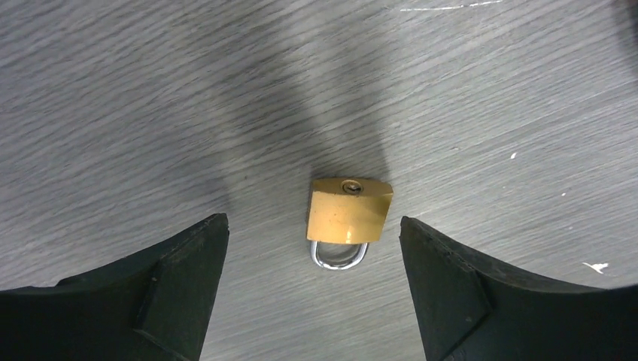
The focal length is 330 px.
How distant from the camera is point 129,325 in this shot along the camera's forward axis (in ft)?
0.23

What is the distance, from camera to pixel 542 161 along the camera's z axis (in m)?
0.16

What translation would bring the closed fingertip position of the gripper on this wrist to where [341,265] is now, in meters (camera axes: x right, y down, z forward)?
(0.016, 0.028, 0.032)

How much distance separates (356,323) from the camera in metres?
0.22

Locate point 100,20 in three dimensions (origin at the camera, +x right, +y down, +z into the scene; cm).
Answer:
(-7.2, -5.3, 10.6)

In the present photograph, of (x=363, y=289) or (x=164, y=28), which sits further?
(x=363, y=289)

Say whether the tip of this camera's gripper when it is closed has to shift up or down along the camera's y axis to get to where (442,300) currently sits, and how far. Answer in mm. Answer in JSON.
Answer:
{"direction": "down", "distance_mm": 18}

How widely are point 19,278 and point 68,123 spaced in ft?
0.34

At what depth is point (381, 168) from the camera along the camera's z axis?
150mm

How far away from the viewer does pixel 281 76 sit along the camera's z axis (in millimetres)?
122

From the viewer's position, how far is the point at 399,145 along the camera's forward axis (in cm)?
14.4

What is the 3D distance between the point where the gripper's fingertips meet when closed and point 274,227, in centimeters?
2.5

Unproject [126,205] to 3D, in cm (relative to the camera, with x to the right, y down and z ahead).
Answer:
(-8.8, 1.1, 14.8)

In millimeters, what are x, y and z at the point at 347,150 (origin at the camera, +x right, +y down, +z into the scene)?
(13, -13, 144)

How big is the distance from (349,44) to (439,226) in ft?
0.35

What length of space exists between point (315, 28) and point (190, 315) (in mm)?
106

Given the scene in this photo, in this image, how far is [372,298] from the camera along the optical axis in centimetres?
20.6

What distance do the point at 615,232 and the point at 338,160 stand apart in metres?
0.18

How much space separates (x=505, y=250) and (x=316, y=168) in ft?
0.43

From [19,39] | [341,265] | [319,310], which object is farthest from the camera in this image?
[319,310]

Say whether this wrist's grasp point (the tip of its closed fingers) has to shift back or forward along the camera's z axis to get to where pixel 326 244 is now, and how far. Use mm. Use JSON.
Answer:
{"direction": "forward", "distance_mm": 25}

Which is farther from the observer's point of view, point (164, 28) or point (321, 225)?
point (321, 225)

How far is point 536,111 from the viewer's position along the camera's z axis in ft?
0.47

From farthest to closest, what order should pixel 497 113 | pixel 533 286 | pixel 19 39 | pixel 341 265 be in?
pixel 341 265
pixel 497 113
pixel 19 39
pixel 533 286

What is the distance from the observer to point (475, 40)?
0.400ft

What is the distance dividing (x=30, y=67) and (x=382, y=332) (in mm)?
237

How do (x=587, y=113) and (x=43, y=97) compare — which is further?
(x=587, y=113)
